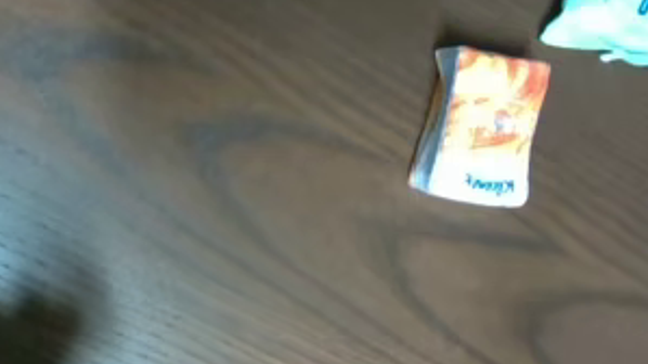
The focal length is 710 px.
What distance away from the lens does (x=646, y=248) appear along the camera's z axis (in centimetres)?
43.9

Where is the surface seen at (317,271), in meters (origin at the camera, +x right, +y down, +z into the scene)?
(-0.005, 0.046, 0.370)

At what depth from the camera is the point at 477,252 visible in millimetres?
402

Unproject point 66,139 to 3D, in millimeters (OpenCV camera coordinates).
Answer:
(-122, -20, 319)

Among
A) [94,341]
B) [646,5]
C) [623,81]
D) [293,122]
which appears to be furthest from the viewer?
[623,81]

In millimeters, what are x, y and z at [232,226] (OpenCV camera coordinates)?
(-47, 22, 352)

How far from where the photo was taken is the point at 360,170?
374 mm

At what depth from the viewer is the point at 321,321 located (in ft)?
1.225

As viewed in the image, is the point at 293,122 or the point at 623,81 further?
the point at 623,81

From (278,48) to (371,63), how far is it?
50mm

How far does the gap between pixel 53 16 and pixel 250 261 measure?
154 mm

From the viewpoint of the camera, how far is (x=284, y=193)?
360mm

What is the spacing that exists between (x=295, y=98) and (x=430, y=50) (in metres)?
0.077

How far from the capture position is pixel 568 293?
424 millimetres

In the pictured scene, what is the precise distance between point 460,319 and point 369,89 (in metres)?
0.135

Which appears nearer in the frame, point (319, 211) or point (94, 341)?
point (94, 341)

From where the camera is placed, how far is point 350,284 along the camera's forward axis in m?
0.377

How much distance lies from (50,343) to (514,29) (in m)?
0.290

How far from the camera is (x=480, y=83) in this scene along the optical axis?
14.00 inches

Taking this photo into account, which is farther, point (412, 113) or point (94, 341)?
point (412, 113)

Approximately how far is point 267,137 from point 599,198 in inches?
7.65

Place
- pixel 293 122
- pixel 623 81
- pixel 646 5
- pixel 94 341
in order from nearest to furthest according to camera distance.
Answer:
1. pixel 94 341
2. pixel 293 122
3. pixel 646 5
4. pixel 623 81

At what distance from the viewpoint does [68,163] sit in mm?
320
